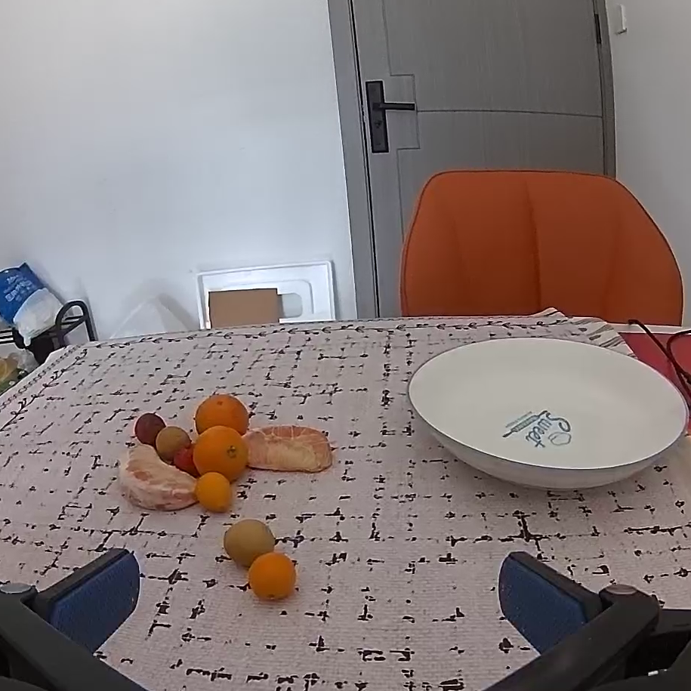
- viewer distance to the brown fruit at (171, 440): 41.0cm
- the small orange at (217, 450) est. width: 3.8cm
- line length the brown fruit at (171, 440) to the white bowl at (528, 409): 27.4cm
